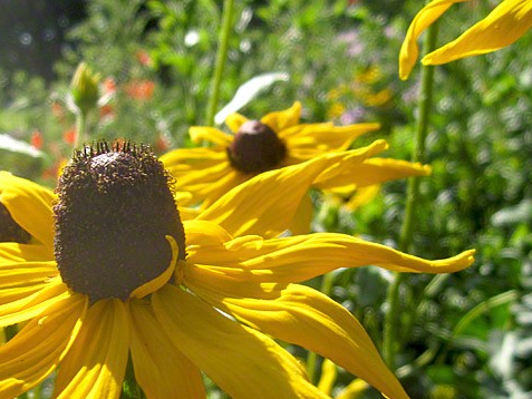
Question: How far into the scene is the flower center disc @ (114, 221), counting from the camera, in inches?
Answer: 5.8 inches.

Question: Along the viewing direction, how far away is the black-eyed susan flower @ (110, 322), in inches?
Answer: 5.5 inches.

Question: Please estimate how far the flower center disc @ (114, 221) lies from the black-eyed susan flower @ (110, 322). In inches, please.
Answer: 0.6 inches.

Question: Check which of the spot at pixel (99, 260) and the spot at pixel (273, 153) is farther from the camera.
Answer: The spot at pixel (273, 153).

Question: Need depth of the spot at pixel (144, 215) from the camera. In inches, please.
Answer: 5.8 inches.

